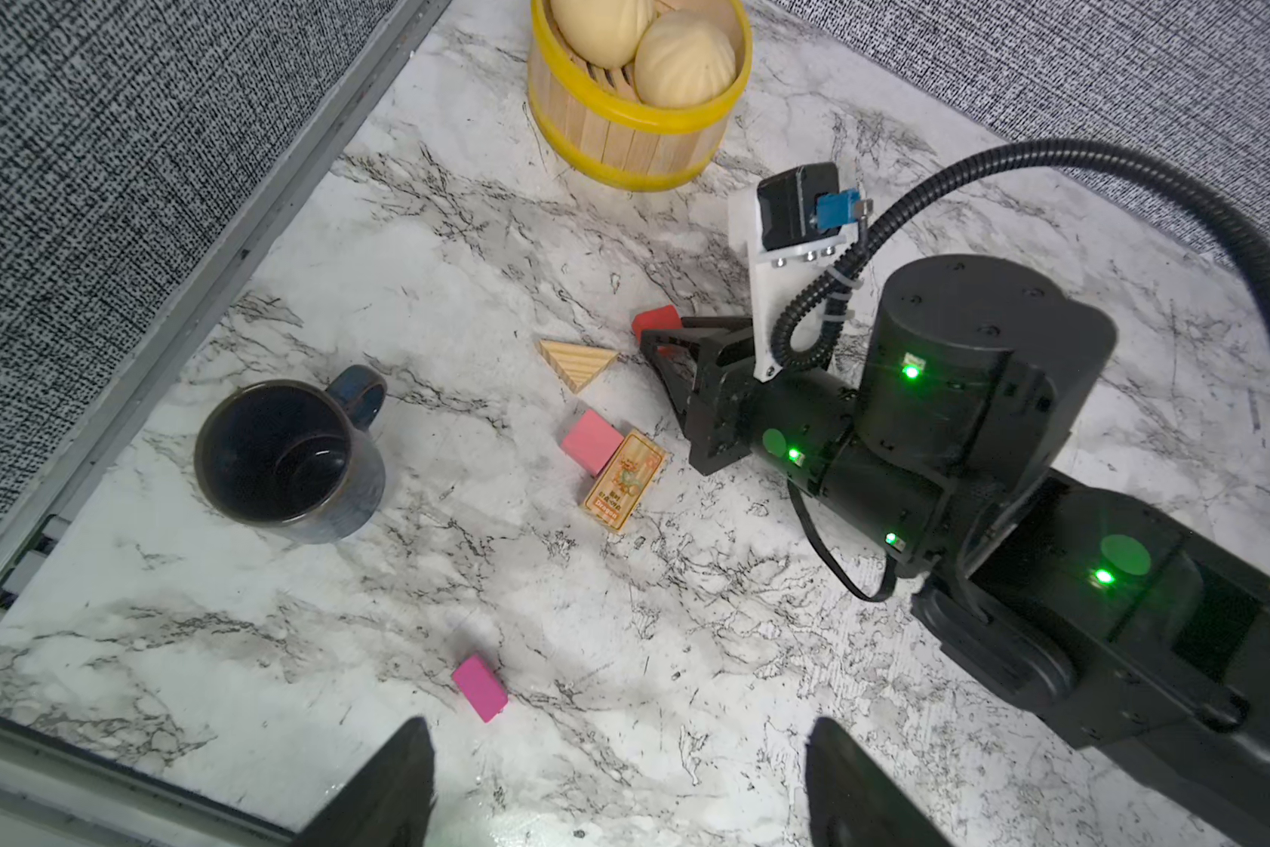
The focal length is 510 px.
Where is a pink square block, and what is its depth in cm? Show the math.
Position in the image: (478, 682)
Edges: (463, 663), (499, 712)
Span in the image = √((499 − 463)² + (712 − 663)²) = 61 px
True span ≈ 3.0 cm
Depth = focal length × true span ÷ span in the image = 510 × 3.0 ÷ 61 = 25.1 cm
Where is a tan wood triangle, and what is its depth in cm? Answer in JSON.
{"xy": [578, 361], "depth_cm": 33.9}
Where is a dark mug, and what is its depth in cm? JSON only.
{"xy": [287, 459], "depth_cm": 28.1}
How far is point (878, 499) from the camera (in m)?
0.23
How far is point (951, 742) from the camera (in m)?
0.34
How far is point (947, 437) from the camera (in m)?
0.19
